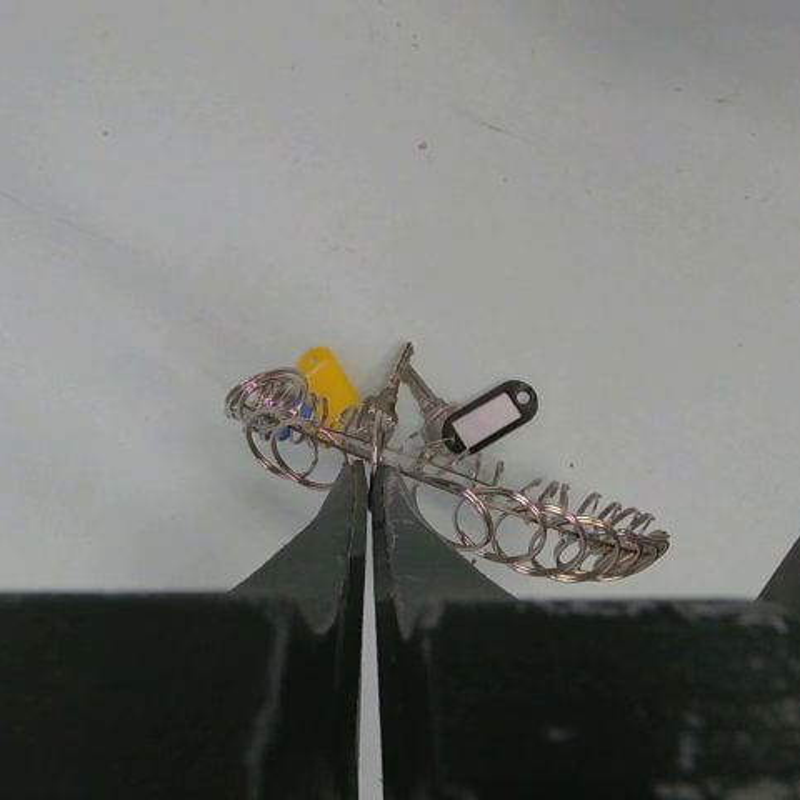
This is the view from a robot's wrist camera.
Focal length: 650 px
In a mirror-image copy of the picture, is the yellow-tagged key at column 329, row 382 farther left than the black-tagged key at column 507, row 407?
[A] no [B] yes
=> A
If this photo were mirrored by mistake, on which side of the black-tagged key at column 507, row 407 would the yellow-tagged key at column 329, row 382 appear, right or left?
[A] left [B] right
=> B
